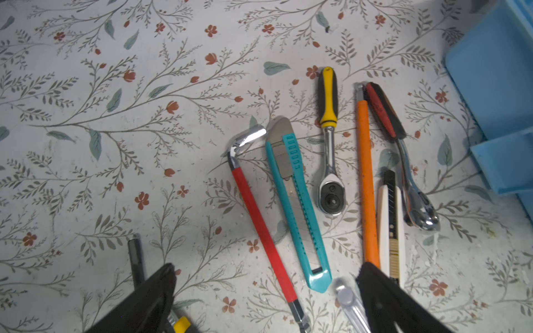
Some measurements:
<question>Which way should the camera pan to push the white utility knife at (390, 224) further from the centre of the view, right or left?</question>
<answer>left</answer>
<question>In standard image coordinates, is the x value of the orange-sleeved hex key at (366, 179) less than half the image width?</question>
<answer>no</answer>
<question>From the camera's viewpoint, would 'go left of the red-sleeved hex key at (256, 214)' be a good hint for finding the orange-sleeved hex key at (366, 179)?</question>
<answer>no</answer>
<question>If the screen darkens row by row starting at the bottom, which of the white utility knife at (390, 224) or the yellow-handled ratchet at (328, 143) goes dark first?</question>
<answer>the white utility knife</answer>
